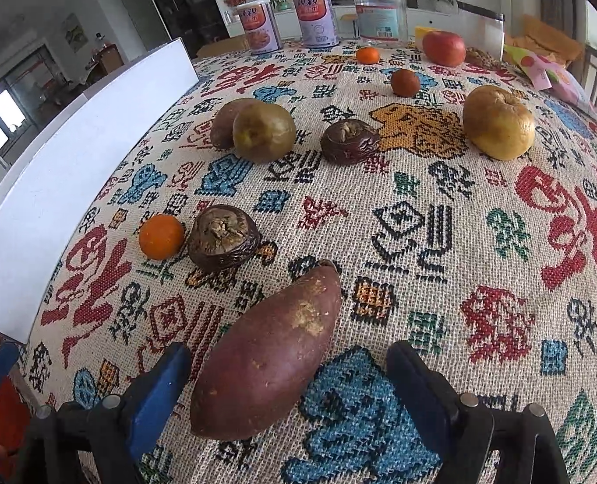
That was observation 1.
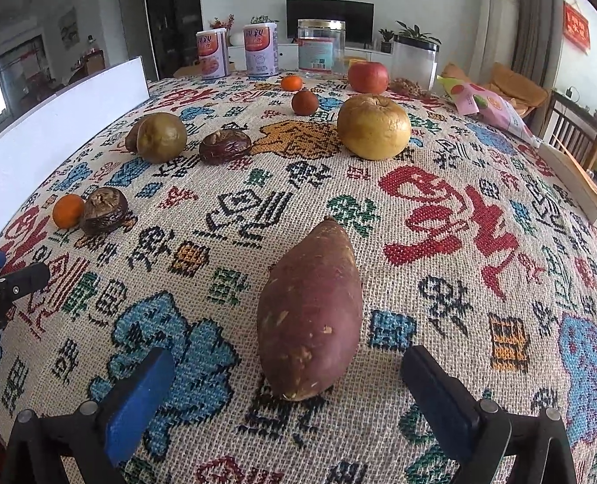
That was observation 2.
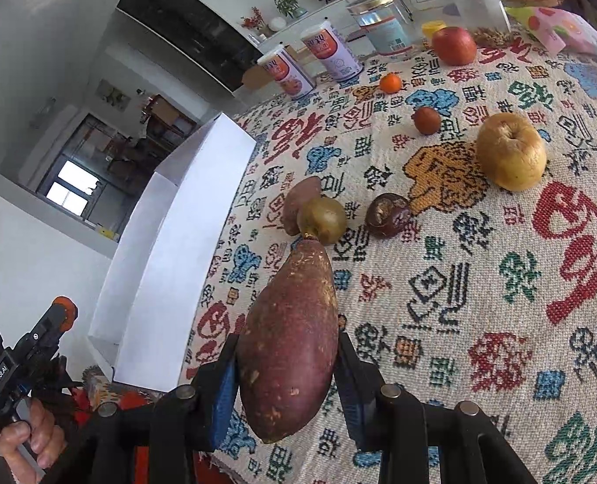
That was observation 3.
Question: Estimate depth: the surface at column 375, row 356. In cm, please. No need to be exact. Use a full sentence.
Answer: The surface at column 375, row 356 has a depth from the camera of 19 centimetres.

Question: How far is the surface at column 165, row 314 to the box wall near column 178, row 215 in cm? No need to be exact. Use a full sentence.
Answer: The segment joining the surface at column 165, row 314 and the box wall near column 178, row 215 has a length of 15 centimetres.

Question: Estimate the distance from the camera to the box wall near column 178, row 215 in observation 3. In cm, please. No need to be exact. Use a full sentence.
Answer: The camera depth at the box wall near column 178, row 215 in observation 3 is 37 centimetres.

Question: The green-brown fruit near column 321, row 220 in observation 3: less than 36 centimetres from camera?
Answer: Yep.

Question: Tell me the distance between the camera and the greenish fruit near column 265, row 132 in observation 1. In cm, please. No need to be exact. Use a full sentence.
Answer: From the lens, the greenish fruit near column 265, row 132 in observation 1 is about 18 centimetres away.

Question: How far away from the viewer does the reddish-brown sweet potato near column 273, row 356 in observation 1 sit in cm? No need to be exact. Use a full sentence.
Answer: The z-distance from the camera to the reddish-brown sweet potato near column 273, row 356 in observation 1 is 9 centimetres.

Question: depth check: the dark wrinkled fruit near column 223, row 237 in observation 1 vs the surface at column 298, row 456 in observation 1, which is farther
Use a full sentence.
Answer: Of the dark wrinkled fruit near column 223, row 237 in observation 1 and the surface at column 298, row 456 in observation 1, the one sitting further away is the dark wrinkled fruit near column 223, row 237 in observation 1.

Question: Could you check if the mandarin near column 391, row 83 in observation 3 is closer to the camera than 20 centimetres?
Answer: Nope.

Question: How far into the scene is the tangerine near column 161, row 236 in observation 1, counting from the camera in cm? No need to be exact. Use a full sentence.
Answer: The camera is separated from the tangerine near column 161, row 236 in observation 1 by 16 centimetres.

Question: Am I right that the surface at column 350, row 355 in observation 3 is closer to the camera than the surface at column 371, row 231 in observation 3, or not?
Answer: Yep.

